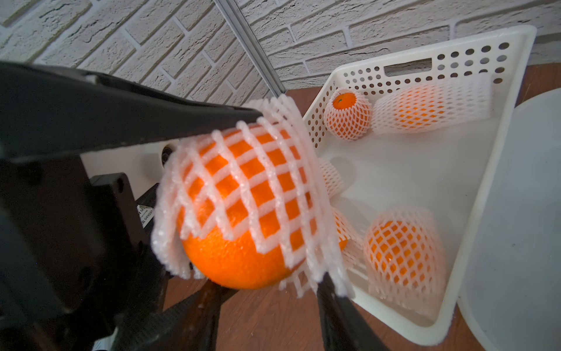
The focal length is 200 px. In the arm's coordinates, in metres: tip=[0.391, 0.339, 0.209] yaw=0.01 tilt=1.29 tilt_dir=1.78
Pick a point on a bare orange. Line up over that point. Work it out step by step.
Bare orange: pixel (233, 264)
Where the gripper would land: (272, 284)
Gap right in the image ≈ 0.007 m, ignoring height (the point only appears left of the landing spot because of the viewpoint)
Gap up in the image ≈ -0.004 m
Image right, in the arm's axes = (cos(yaw), sin(yaw)) = (cos(0.01), sin(0.01)) = (1.000, 0.010)
Image up, in the arm's axes = (-sin(yaw), cos(yaw)) = (-0.010, 1.000)
Move = gap right × image right + gap up × image up = 0.007 × (1.000, 0.010) + (-0.004) × (-0.010, 1.000) = (0.007, -0.004) m
New position = tip + move = (0.391, 0.339) + (0.007, -0.004) = (0.398, 0.335) m
Length of the move = √(0.007² + (-0.004)²) = 0.008 m
Lined up before moving (within 0.02 m)? 0.008 < 0.02, so yes
